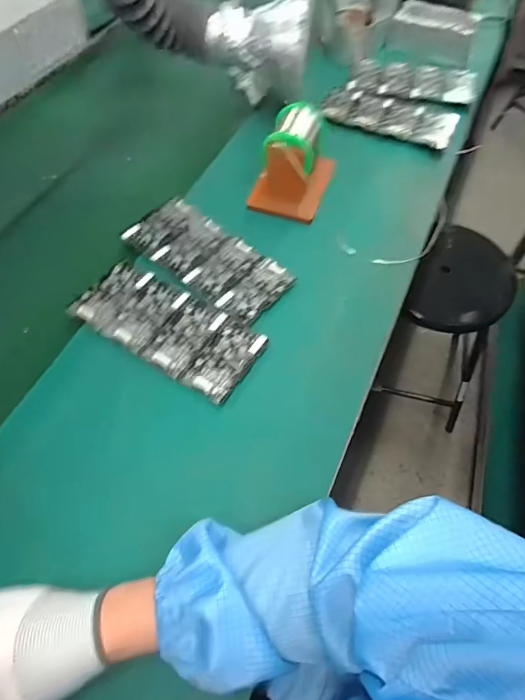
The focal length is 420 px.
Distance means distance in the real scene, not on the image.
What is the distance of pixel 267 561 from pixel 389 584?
11.1 cm

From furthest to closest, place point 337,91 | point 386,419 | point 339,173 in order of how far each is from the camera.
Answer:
point 386,419
point 337,91
point 339,173

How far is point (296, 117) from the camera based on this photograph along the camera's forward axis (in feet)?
1.93

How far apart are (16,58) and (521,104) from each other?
7.020ft

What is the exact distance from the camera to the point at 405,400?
3.835 feet

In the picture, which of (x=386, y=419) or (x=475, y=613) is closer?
(x=475, y=613)

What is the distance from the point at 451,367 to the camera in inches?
49.53

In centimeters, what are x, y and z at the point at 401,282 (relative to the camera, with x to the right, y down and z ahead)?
(18.4, -8.5, 54.9)

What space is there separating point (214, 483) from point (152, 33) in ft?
2.07

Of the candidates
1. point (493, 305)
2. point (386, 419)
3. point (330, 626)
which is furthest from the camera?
point (386, 419)

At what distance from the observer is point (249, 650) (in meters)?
0.29

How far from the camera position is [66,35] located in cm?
53.6

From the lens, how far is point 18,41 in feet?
1.62

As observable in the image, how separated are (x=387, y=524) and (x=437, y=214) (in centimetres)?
48.6

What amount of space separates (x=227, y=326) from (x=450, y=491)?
91.5 centimetres

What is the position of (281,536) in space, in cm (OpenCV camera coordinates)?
(1.8, 16.6, 35.8)

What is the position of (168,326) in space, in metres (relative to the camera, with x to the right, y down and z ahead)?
(-0.108, -0.025, 0.508)

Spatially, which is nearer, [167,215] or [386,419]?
[167,215]

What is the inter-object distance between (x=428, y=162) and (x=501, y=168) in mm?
1426

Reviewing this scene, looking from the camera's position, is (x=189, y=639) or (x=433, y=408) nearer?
(x=189, y=639)

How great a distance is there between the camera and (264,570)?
0.32 metres

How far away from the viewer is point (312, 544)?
1.099ft

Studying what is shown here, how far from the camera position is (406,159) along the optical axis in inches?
27.32
